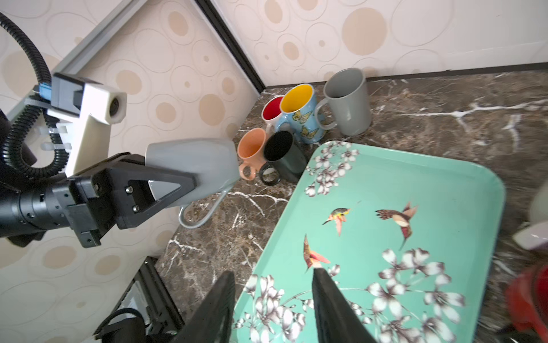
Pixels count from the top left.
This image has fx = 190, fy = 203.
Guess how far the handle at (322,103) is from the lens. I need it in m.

Measured from the camera, the handle at (322,103) is 0.407 m away.

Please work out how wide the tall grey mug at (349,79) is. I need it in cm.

The width of the tall grey mug at (349,79) is 10.5 cm.

